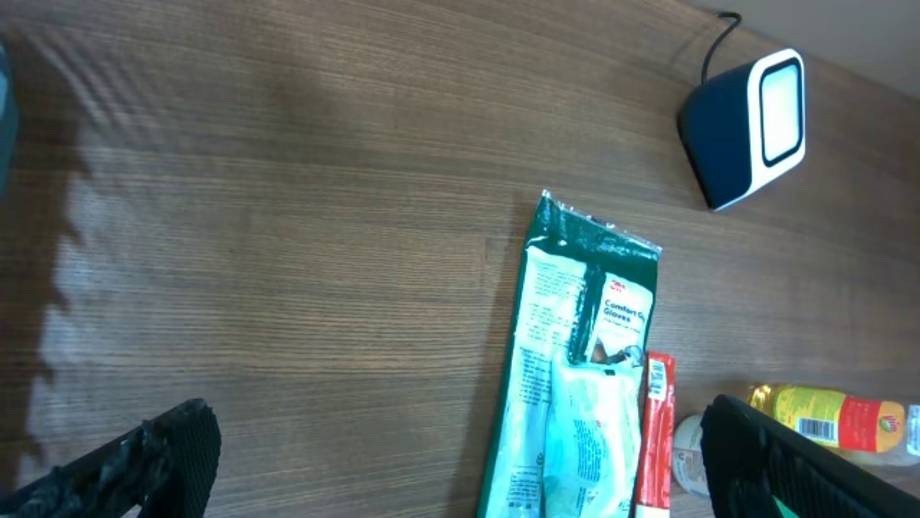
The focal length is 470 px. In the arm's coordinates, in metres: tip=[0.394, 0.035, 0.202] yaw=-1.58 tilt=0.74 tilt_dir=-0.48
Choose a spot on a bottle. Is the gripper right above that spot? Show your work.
Bottle: at (867, 429)
Where the gripper would land: (326, 370)
Offset right in the picture ≈ 0.400 m
Offset up in the picture ≈ -0.043 m
Picture right, in the arm's axes = (cos(yaw), sin(yaw)) = (cos(-1.58), sin(-1.58)) = (-0.009, -1.000)
Picture up, in the arm's axes = (-sin(yaw), cos(yaw)) = (1.000, -0.009)
Move = offset right × picture right + offset up × picture up = 0.400 × (-0.009, -1.000) + (-0.043) × (1.000, -0.009) = (-0.047, -0.400) m
New position = tip + move = (0.394, 0.035) + (-0.047, -0.400) = (0.347, -0.365) m
Distance to move = √((-0.047)² + (-0.400)²) = 0.403 m
Lined up (within 0.02 m)? 0.403 ≥ 0.02, so no
